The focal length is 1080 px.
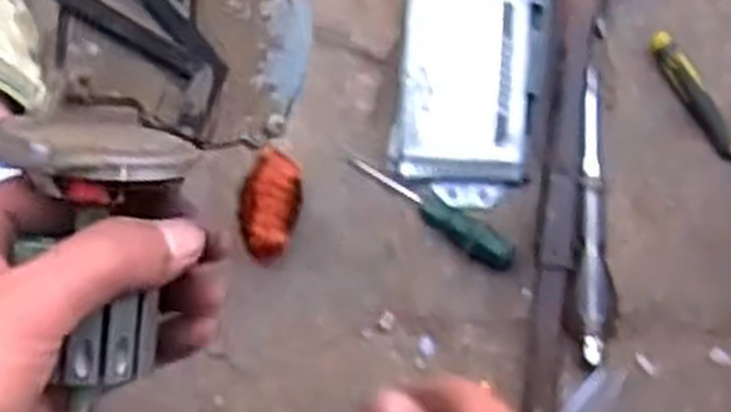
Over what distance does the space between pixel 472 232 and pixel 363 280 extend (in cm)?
7.6

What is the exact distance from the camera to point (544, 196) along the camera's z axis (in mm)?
662

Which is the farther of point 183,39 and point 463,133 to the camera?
point 463,133

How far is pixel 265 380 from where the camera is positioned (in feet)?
2.250

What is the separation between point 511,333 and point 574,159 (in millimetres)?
116

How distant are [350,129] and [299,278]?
0.101 meters

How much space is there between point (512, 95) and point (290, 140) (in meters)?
0.145

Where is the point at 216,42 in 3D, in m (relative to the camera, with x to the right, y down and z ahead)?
(-0.043, -0.048, 0.320)

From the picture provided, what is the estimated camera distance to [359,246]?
0.686m

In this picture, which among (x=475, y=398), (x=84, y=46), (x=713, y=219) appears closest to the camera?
(x=84, y=46)

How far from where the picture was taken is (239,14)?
32.4cm

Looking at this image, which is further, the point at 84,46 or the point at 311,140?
the point at 311,140

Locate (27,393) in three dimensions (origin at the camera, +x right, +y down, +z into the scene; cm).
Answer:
(-8.5, 4.7, 28.1)

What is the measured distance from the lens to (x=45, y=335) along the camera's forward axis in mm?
279

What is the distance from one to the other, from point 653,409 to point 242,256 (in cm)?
27.5

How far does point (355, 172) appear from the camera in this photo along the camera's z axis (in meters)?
0.693

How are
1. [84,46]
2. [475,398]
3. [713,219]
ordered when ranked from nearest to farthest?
1. [84,46]
2. [475,398]
3. [713,219]

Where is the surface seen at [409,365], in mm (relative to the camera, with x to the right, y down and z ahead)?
(28, 100, 680)

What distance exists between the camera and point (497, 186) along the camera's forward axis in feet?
2.246

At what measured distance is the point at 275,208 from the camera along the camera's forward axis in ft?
2.188

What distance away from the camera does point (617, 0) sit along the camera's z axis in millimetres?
686

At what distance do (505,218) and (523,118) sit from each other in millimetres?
66
